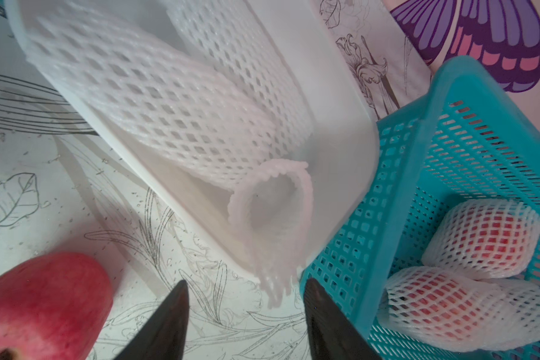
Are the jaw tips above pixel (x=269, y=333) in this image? yes
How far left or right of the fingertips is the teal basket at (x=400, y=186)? 9.9 cm to the right
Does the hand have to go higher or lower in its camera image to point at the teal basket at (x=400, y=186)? up
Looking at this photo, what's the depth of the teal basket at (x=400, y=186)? 13.2 cm
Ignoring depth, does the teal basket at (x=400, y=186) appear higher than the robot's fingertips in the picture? yes
